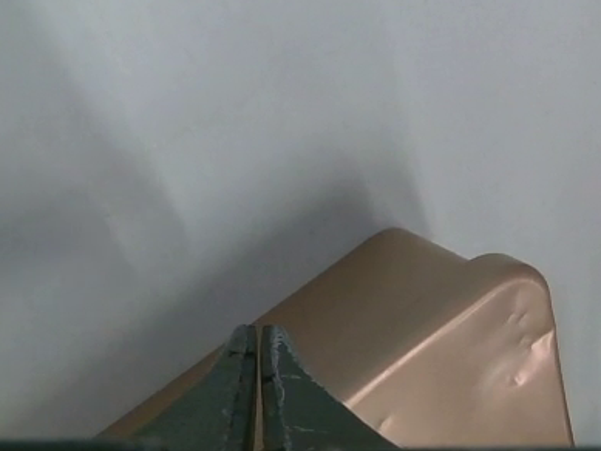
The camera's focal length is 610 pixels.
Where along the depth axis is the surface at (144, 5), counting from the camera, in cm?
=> The z-distance from the camera to the surface at (144, 5) is 15.5 cm.
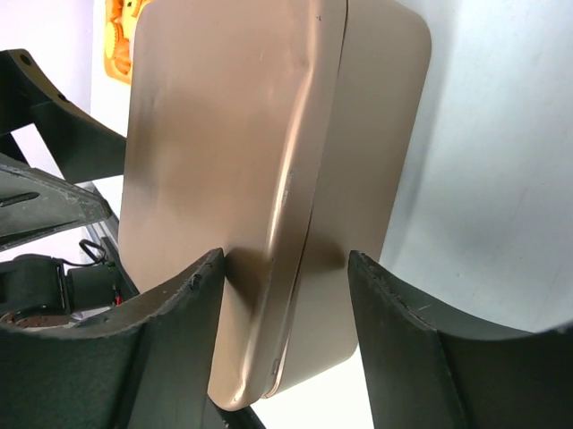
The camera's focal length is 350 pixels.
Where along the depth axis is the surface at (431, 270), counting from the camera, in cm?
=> The z-distance from the camera to the surface at (431, 270) is 14.4 cm.
